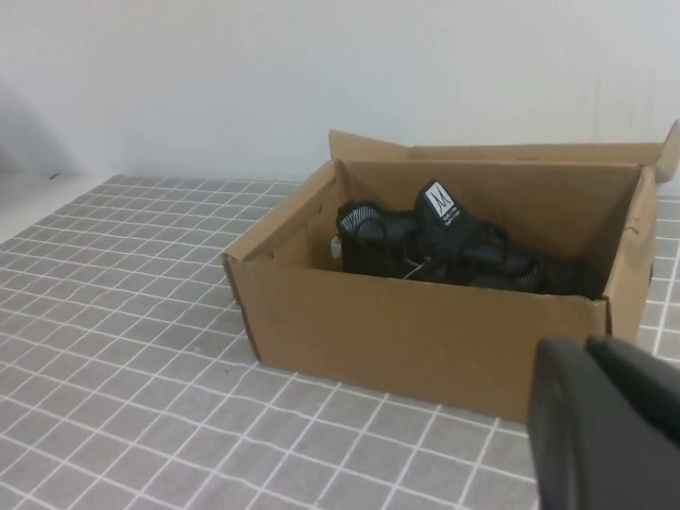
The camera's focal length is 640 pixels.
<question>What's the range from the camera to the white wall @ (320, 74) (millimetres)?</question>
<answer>around 885 mm</answer>
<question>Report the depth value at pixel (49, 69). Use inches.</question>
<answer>around 45.3 in</answer>
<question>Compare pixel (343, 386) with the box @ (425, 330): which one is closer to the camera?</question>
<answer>the box @ (425, 330)</answer>
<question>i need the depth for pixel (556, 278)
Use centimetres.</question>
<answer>around 56.3 cm</answer>
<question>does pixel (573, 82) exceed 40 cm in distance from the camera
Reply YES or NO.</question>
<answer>YES</answer>
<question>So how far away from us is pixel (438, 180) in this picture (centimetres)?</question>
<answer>around 65.6 cm</answer>
